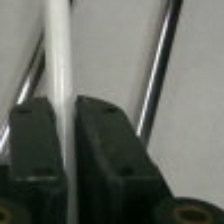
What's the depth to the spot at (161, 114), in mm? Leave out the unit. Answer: 145
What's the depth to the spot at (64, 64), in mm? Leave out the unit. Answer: 108
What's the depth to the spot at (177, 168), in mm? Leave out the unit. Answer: 140
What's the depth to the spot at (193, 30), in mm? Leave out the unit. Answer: 160
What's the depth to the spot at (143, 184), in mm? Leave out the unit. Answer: 76
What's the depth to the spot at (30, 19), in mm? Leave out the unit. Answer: 141
